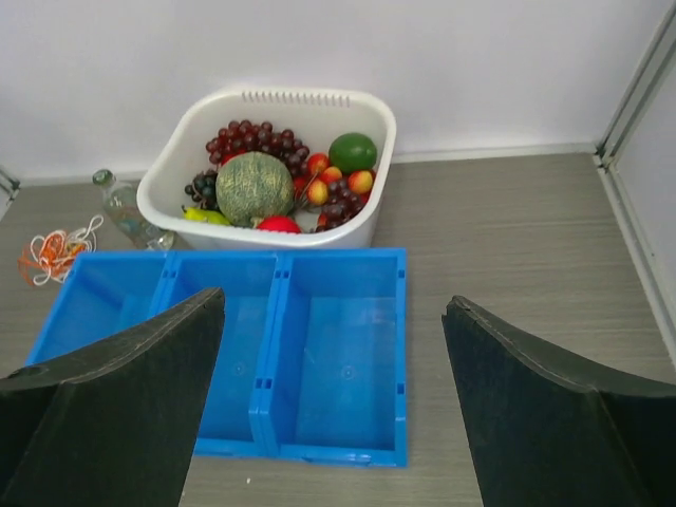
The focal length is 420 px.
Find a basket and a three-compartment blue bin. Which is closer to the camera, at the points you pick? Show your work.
Basket: at (320, 115), depth ≈ 66.2 cm
Three-compartment blue bin: at (308, 386), depth ≈ 53.9 cm
Comparison: 53.9 < 66.2
Answer: three-compartment blue bin
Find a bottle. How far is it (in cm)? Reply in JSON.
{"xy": [146, 237], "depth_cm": 65.0}
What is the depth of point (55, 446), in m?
0.063
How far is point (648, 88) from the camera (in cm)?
59.7
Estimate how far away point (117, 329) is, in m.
0.622
